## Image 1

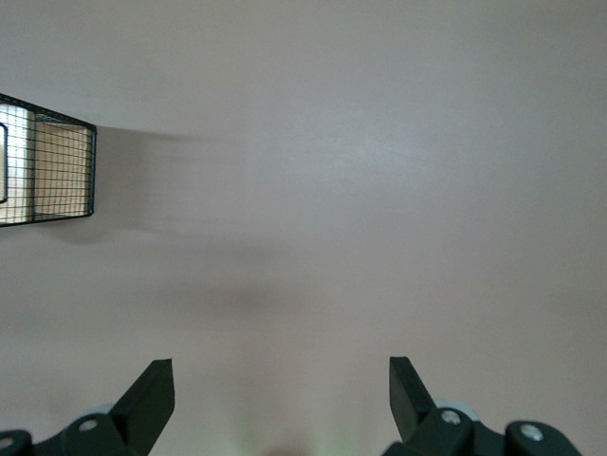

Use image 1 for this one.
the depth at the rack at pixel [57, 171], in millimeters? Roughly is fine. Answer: 559 mm.
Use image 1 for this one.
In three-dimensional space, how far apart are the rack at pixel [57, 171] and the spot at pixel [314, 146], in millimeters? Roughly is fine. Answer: 409 mm.
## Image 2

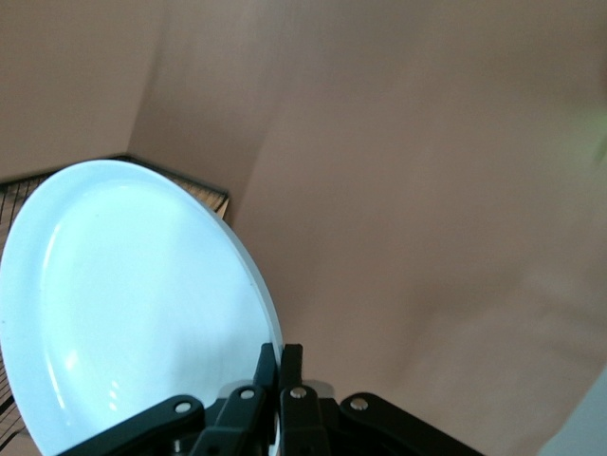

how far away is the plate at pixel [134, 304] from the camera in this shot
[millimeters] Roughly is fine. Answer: 184 mm.
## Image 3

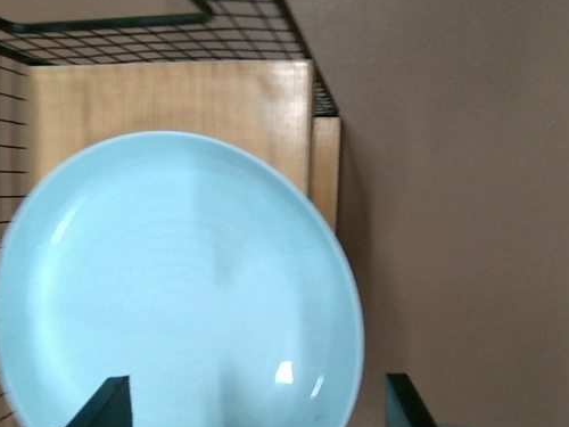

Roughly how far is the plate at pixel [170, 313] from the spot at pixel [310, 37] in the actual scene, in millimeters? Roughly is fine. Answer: 258 mm.
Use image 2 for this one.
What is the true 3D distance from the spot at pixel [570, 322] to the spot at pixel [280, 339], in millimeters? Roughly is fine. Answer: 651 mm.
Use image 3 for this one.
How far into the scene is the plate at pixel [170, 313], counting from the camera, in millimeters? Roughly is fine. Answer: 195 mm.
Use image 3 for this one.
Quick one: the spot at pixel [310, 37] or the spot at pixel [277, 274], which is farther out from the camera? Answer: The spot at pixel [310, 37].
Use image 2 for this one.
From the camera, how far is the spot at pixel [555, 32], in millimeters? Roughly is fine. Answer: 479 mm.
